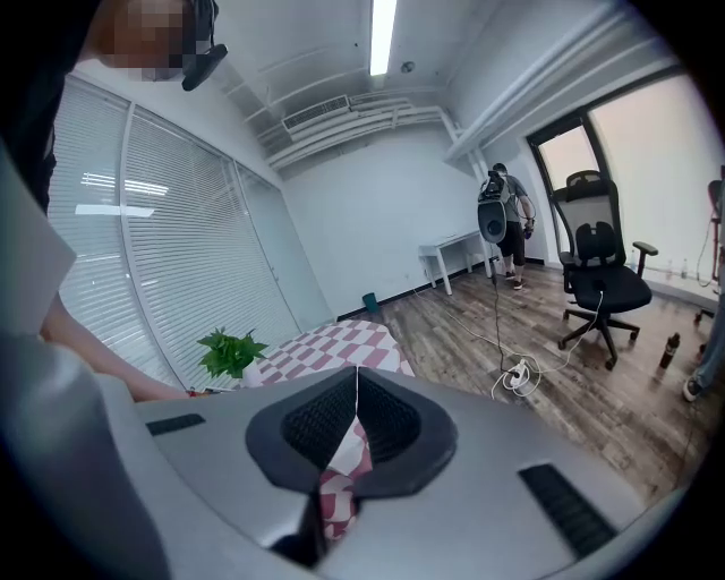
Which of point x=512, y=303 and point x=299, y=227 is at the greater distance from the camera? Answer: point x=299, y=227
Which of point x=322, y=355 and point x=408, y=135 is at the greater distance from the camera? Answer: point x=408, y=135
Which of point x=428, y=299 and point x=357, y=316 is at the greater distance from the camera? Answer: point x=357, y=316
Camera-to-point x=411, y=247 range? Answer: around 8.9 ft
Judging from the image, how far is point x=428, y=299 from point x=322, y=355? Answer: around 6.8 ft
